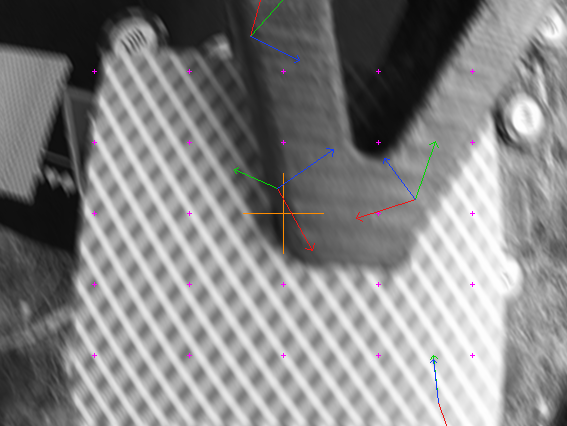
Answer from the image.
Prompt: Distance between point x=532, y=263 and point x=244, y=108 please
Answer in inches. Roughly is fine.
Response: 10

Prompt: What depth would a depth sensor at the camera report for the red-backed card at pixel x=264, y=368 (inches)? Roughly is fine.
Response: 2

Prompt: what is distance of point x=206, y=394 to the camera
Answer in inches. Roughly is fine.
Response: 2

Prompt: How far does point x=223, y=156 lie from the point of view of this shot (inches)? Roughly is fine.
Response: 2

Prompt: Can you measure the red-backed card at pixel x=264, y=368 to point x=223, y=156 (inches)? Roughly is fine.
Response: 1

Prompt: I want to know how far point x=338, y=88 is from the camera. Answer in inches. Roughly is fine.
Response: 2

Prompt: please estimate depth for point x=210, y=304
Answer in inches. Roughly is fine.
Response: 2

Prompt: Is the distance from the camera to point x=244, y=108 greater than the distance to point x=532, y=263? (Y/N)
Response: N

